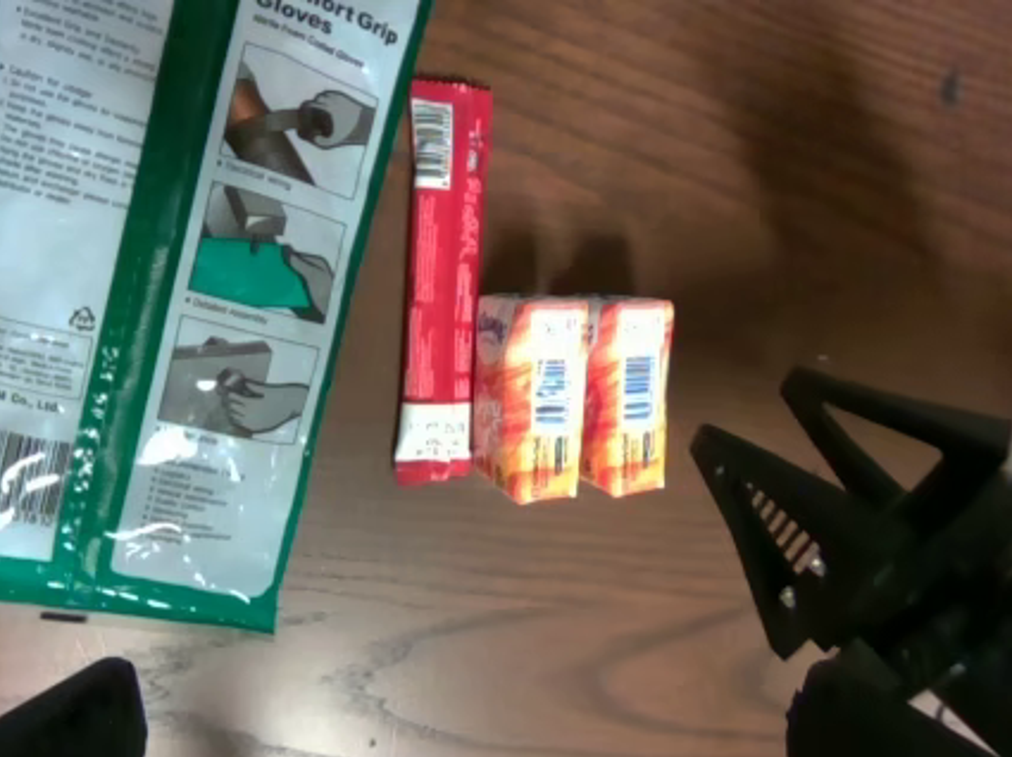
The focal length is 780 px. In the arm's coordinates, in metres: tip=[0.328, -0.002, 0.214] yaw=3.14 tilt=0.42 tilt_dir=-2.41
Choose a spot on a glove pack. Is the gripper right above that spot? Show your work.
Glove pack: at (122, 284)
Going straight down, the gripper lands at: (283, 424)
Error right in the picture ≈ -0.052 m
Error up in the picture ≈ 0.052 m
Picture right, in the arm's axes = (cos(yaw), sin(yaw)) = (cos(3.14), sin(3.14)) = (-1.000, 0.002)
Picture up, in the arm's axes = (-sin(yaw), cos(yaw)) = (-0.002, -1.000)
Move = error right × picture right + error up × picture up = -0.052 × (-1.000, 0.002) + 0.052 × (-0.002, -1.000) = (0.052, -0.052) m
Goal = tip + move = (0.328, -0.002) + (0.052, -0.052) = (0.380, -0.054) m
Length of the move = √(0.052² + (-0.052)²) = 0.074 m
Lined up (within 0.02 m)? 0.074 ≥ 0.02, so no
